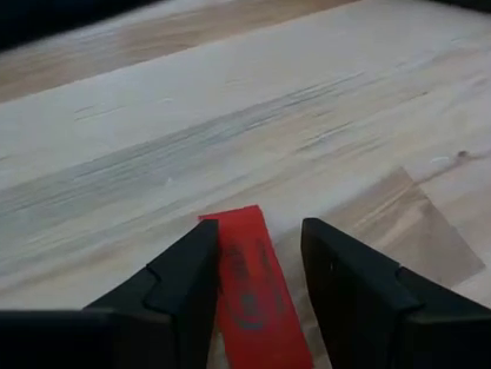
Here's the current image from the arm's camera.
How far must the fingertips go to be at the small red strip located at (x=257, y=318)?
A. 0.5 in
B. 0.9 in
B
